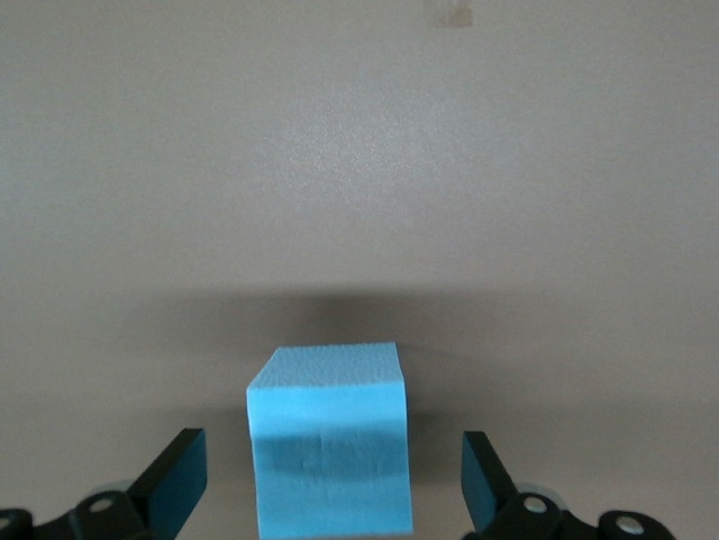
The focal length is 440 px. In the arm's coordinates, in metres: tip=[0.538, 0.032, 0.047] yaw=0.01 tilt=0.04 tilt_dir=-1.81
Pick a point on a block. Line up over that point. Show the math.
Block: pixel (328, 439)
Spot straight below the gripper: (335, 439)
Gap right in the picture ≈ -0.001 m
Gap up in the picture ≈ 0.010 m
Picture right, in the arm's axes = (cos(yaw), sin(yaw)) = (cos(0.01), sin(0.01)) = (1.000, 0.010)
Picture up, in the arm's axes = (-sin(yaw), cos(yaw)) = (-0.010, 1.000)
Move = gap right * picture right + gap up * picture up = -0.001 * (1.000, 0.010) + 0.010 * (-0.010, 1.000) = (-0.001, 0.010) m
New position = tip + move = (0.538, 0.032) + (-0.001, 0.010) = (0.537, 0.042) m
Length of the move = sqrt((-0.001)^2 + 0.010^2) = 0.010 m
Lined up before moving (within 0.02 m)? 0.010 < 0.02, so yes
